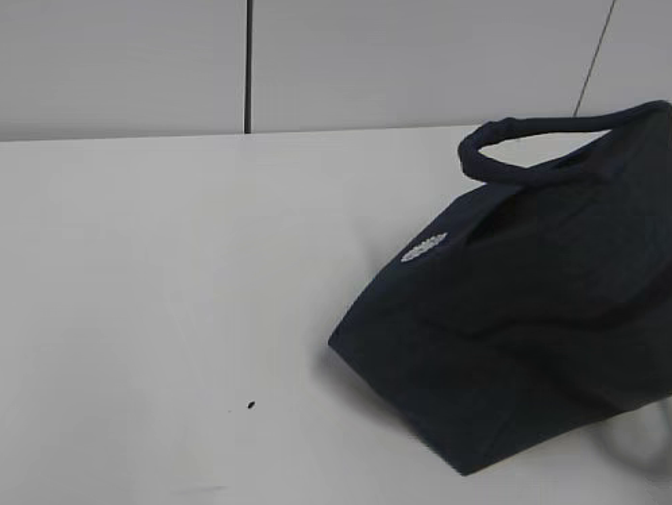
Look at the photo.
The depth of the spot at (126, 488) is 38.7 cm.
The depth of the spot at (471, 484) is 40.8 cm.
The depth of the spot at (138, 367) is 44.5 cm.
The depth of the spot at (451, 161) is 62.8 cm.
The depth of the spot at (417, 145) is 64.4 cm.
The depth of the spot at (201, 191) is 57.2 cm.
